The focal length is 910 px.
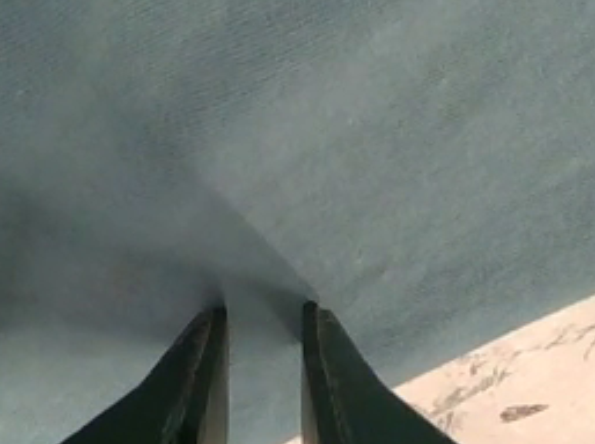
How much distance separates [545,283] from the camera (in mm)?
163

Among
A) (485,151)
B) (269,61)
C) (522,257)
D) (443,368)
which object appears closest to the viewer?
(269,61)

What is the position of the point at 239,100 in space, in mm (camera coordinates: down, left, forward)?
(-16, 8, 119)

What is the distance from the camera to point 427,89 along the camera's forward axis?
12.5 cm

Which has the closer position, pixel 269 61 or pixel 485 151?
pixel 269 61

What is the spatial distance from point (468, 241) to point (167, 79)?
61 millimetres

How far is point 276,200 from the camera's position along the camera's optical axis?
13.4 cm

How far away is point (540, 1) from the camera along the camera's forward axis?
11.8 cm

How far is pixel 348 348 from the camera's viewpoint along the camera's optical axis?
4.83 inches

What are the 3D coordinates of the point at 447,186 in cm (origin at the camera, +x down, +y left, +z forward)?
(-0.5, -2.3, 14.0)

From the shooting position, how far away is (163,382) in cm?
10.8

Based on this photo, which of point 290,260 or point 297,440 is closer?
point 290,260

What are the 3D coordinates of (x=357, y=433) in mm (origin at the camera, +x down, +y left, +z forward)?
(21, -6, 92)

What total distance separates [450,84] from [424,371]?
0.229 feet

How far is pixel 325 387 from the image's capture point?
106 millimetres

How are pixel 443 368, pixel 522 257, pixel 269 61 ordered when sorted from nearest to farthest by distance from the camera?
1. pixel 269 61
2. pixel 522 257
3. pixel 443 368

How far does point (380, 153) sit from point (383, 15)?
2.4 cm

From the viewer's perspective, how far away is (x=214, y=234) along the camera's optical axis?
0.450ft

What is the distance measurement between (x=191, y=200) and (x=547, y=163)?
0.06 m

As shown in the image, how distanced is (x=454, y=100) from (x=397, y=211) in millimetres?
22

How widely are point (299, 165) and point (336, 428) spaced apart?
47mm

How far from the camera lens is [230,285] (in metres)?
0.15
